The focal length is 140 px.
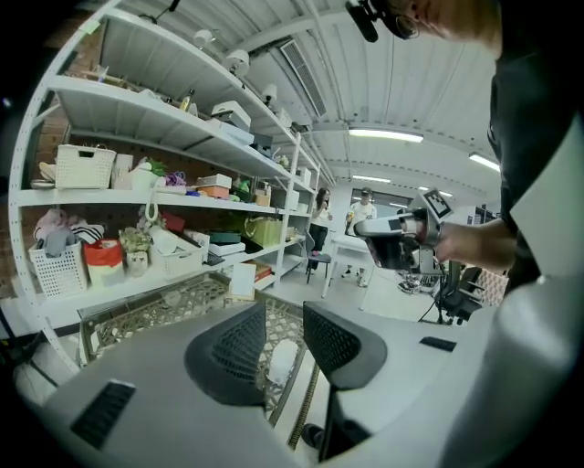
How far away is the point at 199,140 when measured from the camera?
0.710m

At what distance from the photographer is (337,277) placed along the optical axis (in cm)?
224.9

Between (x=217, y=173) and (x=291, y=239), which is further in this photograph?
(x=291, y=239)

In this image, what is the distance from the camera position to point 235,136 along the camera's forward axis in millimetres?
718

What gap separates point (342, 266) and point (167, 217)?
289.3cm

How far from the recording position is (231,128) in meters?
0.676

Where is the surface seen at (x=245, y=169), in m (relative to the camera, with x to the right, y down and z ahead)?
(-0.470, -0.706, 1.406)

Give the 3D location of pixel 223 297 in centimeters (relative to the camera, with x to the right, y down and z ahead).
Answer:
(-25.6, 25.4, 49.0)

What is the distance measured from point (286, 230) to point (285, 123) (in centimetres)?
119.0

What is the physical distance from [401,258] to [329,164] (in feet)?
14.403

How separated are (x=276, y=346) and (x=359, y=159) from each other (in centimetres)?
435.7

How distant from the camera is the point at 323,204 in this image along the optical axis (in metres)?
2.341

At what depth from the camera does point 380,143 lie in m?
2.288

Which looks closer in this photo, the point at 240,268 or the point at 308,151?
the point at 240,268

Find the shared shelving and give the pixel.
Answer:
(137,196)

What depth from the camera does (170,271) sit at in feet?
1.757

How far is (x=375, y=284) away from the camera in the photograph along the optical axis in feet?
6.879
